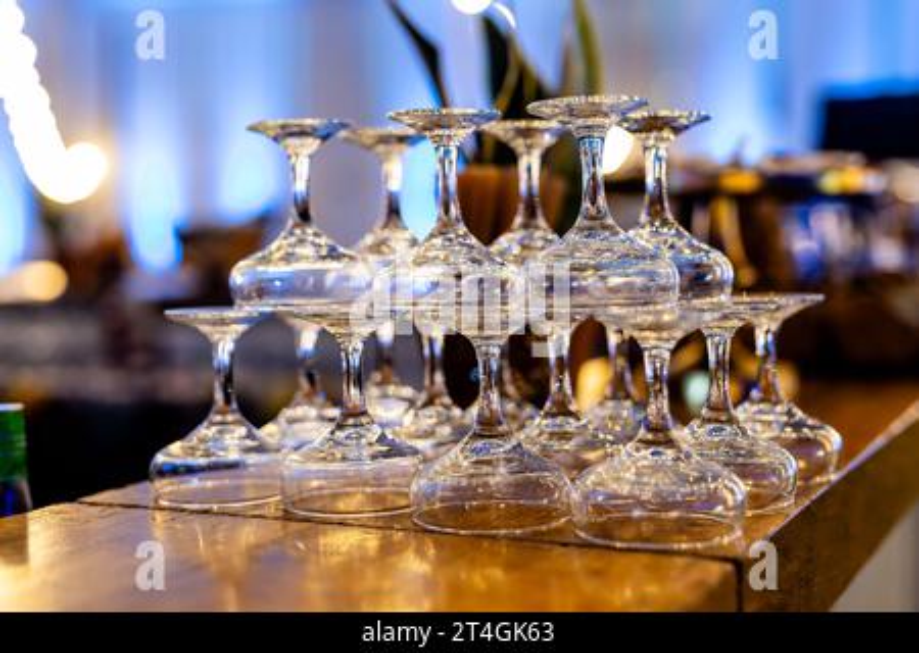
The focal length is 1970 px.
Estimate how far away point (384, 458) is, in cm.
126.8
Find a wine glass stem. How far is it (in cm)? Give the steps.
Position in the image: (719, 376)
Endpoints: (719, 327), (721, 423)
Size in pixels = √((721 − 719)² + (423 − 327)²) = 96 px
True size ≈ 6.3 cm
Distance from the camera = focal length × true size ÷ size in pixels = 1970 × 6.3 ÷ 96 = 129.3 cm
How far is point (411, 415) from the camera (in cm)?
141.9
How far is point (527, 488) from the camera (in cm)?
121.5
